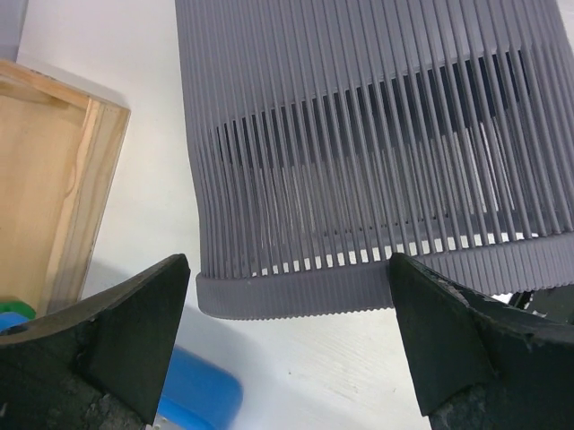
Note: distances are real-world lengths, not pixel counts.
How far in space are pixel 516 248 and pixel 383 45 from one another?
0.346 feet

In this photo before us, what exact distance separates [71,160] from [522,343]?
1.802 feet

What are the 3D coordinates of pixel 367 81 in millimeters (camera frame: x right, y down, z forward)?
(34, -61, 161)

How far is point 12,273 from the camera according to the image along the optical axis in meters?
0.524

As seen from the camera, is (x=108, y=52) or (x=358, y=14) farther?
(x=108, y=52)

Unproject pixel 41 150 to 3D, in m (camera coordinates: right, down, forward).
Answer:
(-0.355, -0.091, 0.490)

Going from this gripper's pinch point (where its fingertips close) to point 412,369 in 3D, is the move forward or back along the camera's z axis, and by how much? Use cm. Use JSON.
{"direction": "back", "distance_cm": 2.8}

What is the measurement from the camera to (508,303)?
35.6 cm

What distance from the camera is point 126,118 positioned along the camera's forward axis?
1.470ft

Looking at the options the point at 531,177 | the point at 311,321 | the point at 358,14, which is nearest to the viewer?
the point at 531,177

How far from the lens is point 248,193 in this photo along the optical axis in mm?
177

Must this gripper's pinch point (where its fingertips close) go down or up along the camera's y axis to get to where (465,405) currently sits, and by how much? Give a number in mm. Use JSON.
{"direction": "down", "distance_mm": 27}

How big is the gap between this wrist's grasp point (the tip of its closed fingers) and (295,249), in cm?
1.9

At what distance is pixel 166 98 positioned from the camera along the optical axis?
435mm

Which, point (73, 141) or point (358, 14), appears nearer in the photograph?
point (358, 14)

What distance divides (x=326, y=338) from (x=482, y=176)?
31.3cm

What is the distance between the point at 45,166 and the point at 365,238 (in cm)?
51.4

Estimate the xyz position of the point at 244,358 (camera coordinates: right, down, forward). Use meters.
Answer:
(-0.061, 0.183, 0.441)

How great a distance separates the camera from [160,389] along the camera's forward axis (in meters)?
0.118

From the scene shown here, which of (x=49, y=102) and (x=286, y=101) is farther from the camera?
(x=49, y=102)

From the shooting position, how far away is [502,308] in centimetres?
8.7

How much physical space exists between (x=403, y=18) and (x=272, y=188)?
99 millimetres

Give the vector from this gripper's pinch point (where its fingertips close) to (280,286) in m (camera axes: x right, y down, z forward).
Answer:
(-0.004, 0.015, 0.019)

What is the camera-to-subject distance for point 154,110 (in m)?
0.441

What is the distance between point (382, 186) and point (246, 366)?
1.198 ft

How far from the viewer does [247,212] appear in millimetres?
178

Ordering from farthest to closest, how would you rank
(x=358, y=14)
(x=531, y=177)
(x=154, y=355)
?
(x=358, y=14) → (x=531, y=177) → (x=154, y=355)
